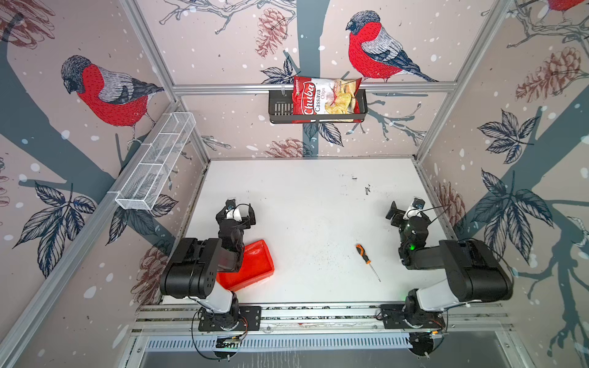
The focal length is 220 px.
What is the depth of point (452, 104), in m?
0.992
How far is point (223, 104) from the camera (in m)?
1.033
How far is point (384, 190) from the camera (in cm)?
107.6
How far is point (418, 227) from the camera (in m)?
0.700
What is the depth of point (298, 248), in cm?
90.7
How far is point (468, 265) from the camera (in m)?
0.469
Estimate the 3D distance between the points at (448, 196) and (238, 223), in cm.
94.3
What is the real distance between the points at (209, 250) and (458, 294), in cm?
54.1
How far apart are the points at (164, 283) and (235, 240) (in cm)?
28.4
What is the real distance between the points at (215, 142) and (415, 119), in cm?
102.6
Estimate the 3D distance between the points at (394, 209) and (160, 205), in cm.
91.6
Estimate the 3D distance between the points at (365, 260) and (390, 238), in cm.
14.8
